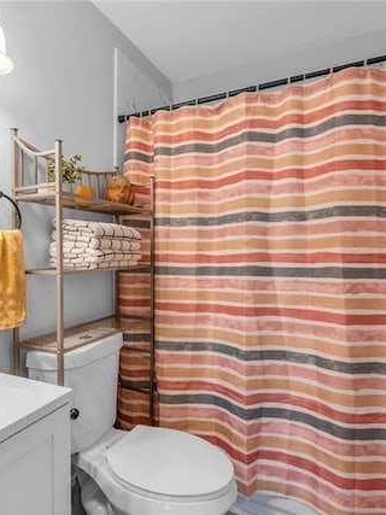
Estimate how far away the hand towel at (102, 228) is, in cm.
127.0
